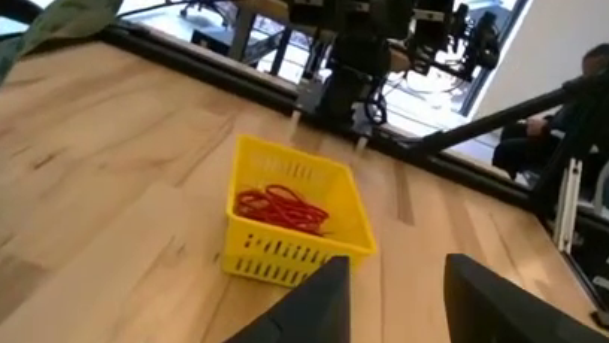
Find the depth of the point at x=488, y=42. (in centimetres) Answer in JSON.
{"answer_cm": 200.6}
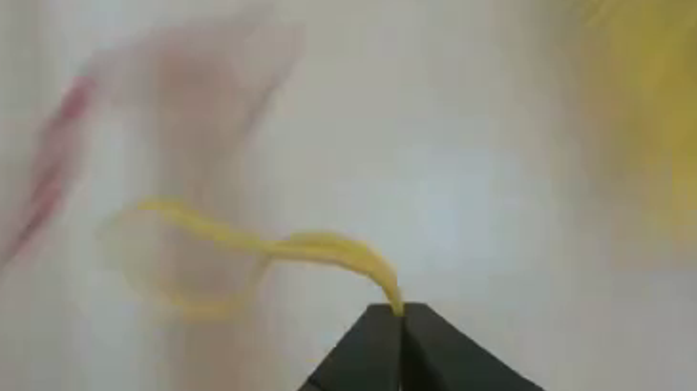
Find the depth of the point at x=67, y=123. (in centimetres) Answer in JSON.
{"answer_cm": 22.4}
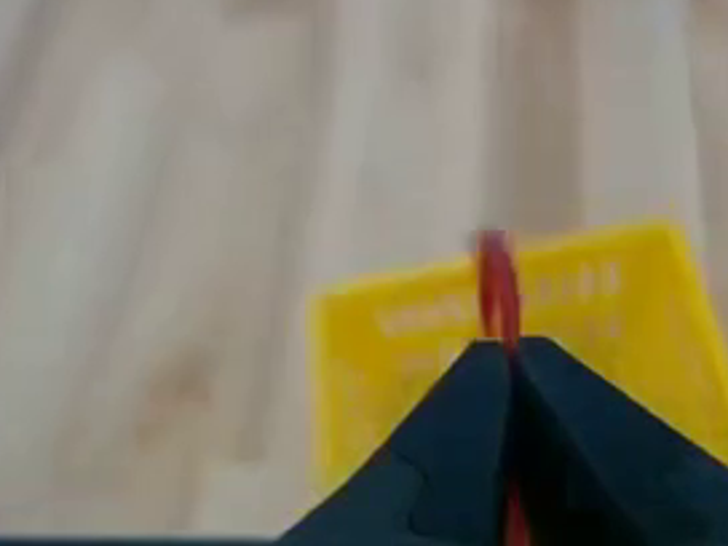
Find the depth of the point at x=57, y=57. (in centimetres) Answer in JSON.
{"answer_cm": 44.6}
